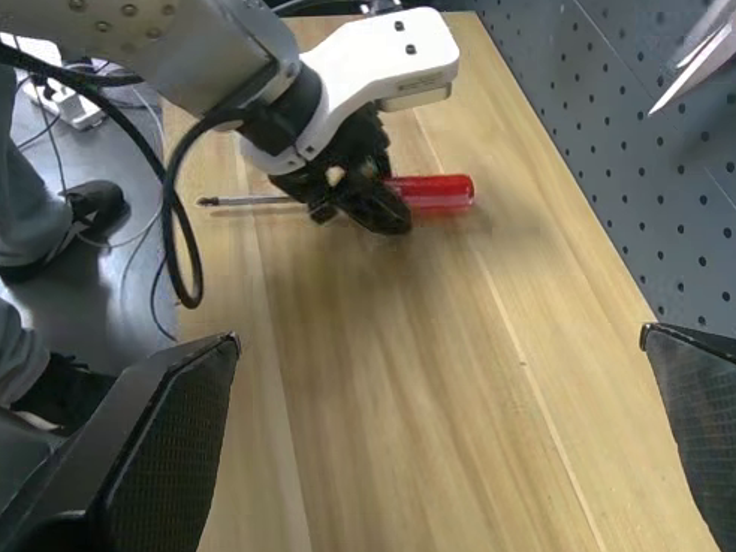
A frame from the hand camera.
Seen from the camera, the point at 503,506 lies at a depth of 30.0 centimetres.
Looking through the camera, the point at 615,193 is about 42.4 centimetres away.
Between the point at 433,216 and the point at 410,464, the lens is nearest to the point at 410,464.
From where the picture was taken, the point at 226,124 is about 30.1 centimetres away.
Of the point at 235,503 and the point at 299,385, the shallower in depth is the point at 235,503.
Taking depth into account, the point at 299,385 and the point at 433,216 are 16.1 centimetres apart.
